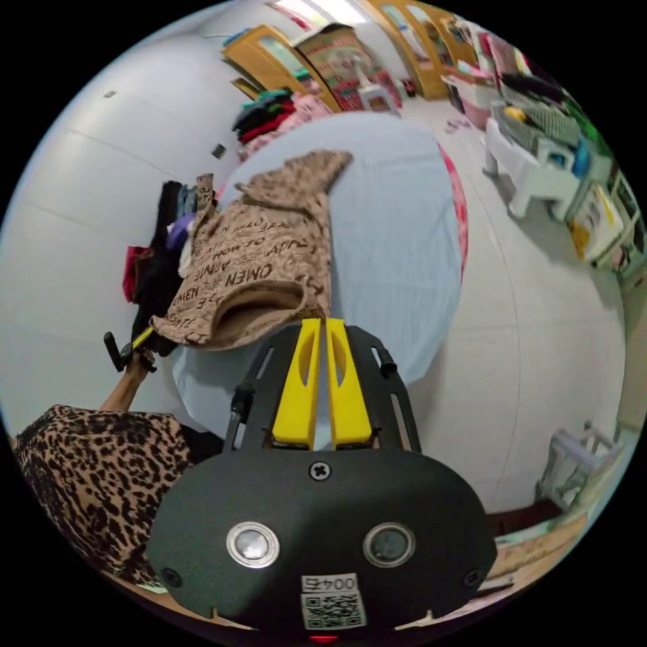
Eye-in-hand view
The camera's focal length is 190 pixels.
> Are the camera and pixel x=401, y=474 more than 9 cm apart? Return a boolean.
False
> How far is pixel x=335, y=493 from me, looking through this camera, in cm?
4 cm.
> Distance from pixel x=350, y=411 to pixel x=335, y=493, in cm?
3 cm.
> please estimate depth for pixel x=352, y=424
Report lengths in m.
0.06 m.
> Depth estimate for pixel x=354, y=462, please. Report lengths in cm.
5 cm.
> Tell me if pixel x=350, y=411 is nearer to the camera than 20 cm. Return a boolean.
True
